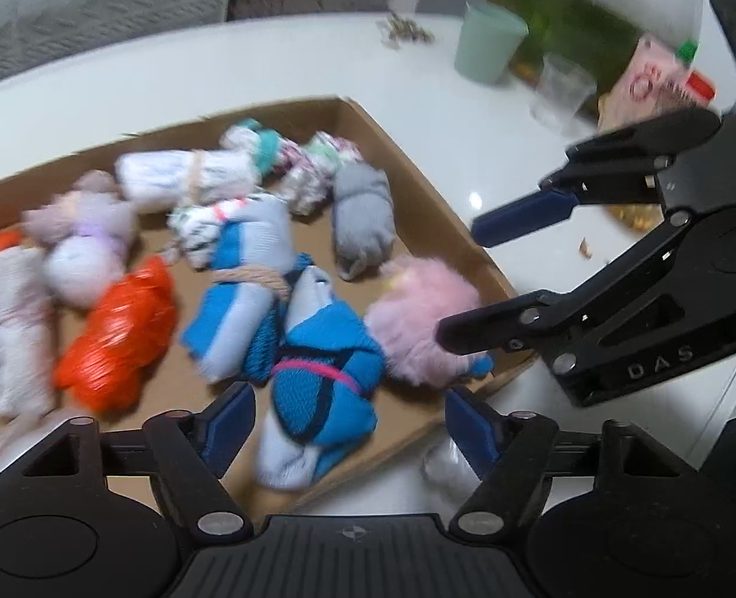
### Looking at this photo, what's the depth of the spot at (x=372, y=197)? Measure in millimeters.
Depth: 241 millimeters.

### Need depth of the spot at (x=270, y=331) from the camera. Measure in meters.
About 0.199 meters from the camera.

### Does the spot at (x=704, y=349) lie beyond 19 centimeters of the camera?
No

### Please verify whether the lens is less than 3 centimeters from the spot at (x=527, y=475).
No

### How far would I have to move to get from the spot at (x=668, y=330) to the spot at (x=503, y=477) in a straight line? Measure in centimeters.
About 5.8 centimeters.

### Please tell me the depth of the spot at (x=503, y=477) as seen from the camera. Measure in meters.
Somewhere near 0.077 meters.

